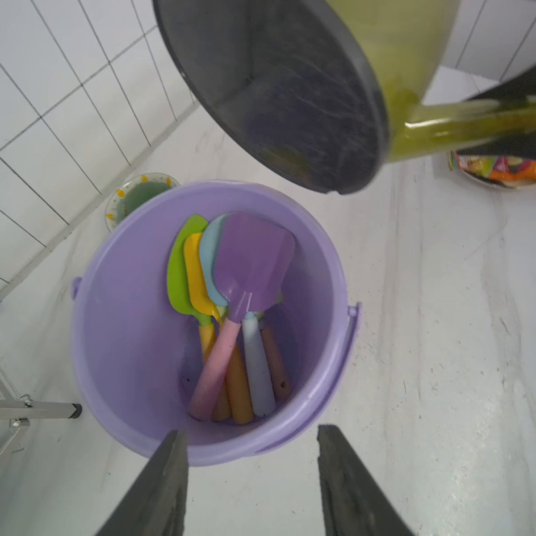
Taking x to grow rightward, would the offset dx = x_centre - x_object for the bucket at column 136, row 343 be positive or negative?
positive
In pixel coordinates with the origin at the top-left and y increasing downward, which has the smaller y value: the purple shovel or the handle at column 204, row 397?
the purple shovel
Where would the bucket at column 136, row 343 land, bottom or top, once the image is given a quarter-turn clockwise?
top
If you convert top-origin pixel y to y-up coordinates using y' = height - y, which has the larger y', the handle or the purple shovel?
the purple shovel
